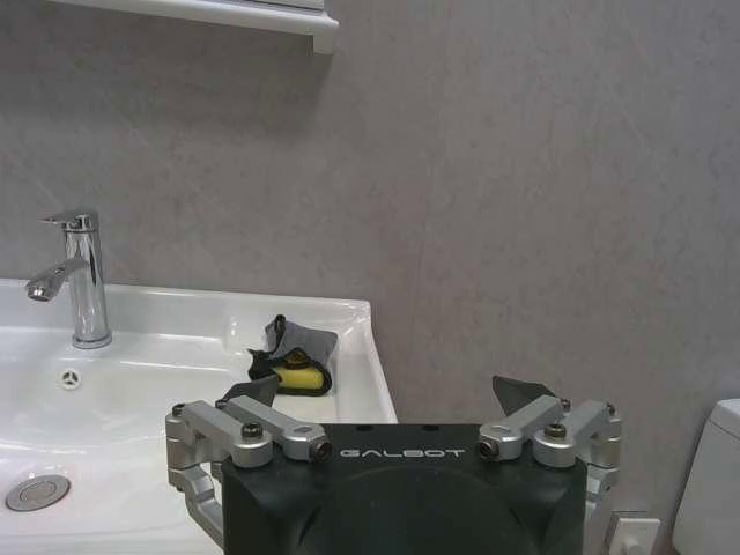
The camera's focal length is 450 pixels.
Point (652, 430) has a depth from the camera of 84.4 cm.
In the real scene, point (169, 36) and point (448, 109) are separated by 40.2 cm, point to point.
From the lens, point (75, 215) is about 56.3 cm away.
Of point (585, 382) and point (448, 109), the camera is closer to point (448, 109).
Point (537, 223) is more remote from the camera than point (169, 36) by 12.0 cm.
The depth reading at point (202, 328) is 68.3 cm.
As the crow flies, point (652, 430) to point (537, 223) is 47.8 cm.
